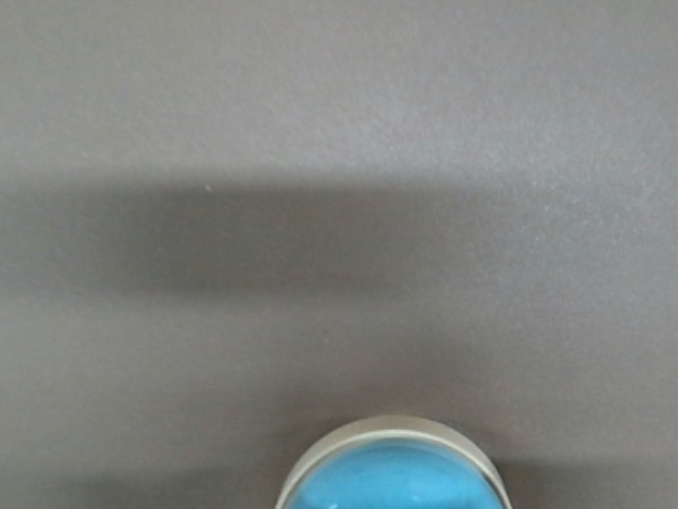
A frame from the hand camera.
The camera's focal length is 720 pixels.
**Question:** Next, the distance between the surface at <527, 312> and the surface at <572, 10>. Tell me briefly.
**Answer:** 7.9 cm

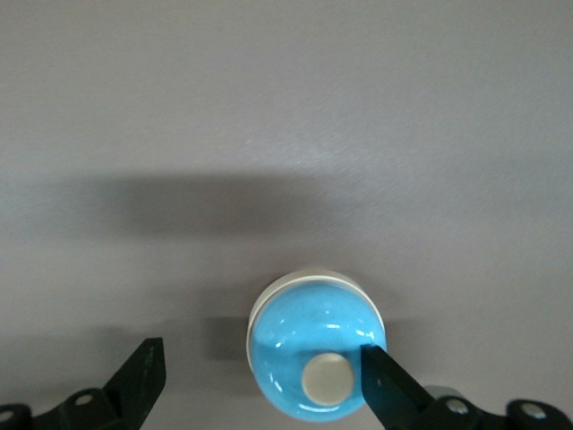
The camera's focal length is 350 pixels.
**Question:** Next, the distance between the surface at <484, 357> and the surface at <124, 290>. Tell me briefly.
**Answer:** 18.2 cm

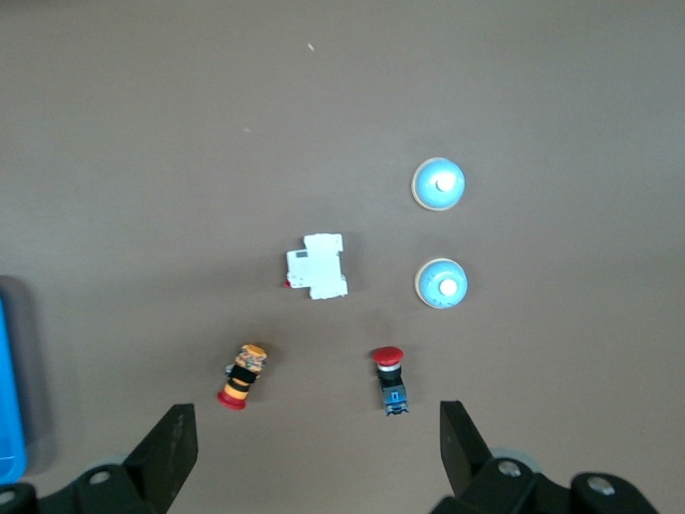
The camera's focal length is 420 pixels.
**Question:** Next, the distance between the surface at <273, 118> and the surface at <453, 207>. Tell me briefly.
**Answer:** 25.1 cm

